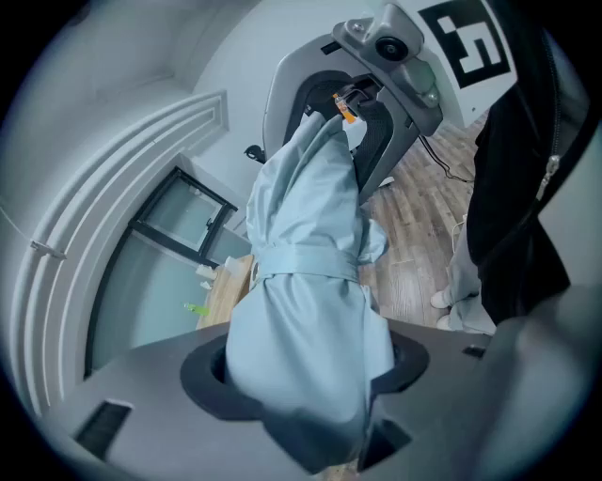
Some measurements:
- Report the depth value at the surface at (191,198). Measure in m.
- 1.489 m
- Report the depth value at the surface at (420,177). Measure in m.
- 1.079 m
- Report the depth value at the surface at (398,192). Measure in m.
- 1.188 m
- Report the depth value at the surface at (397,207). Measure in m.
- 1.133 m
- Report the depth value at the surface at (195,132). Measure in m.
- 1.324 m
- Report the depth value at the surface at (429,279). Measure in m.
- 0.748 m
